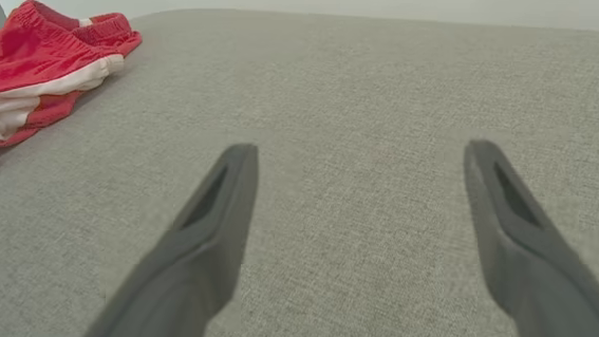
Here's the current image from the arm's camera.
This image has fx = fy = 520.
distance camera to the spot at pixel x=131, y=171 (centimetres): 32.0
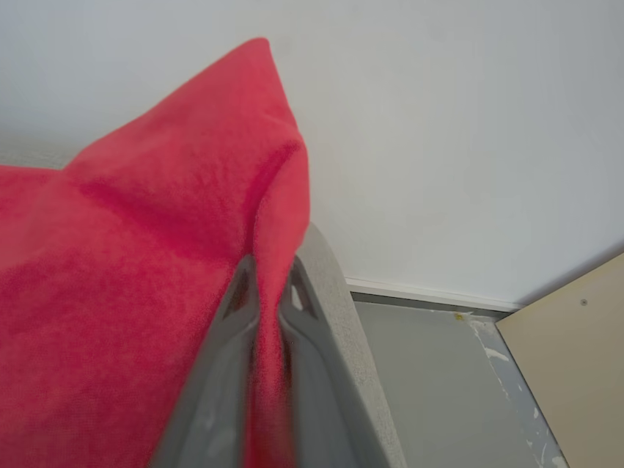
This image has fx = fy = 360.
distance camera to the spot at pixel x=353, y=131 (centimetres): 40.7
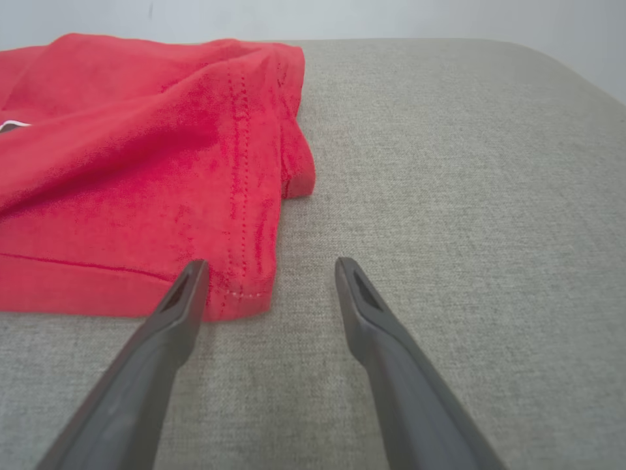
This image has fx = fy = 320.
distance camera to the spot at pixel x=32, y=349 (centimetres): 9.8
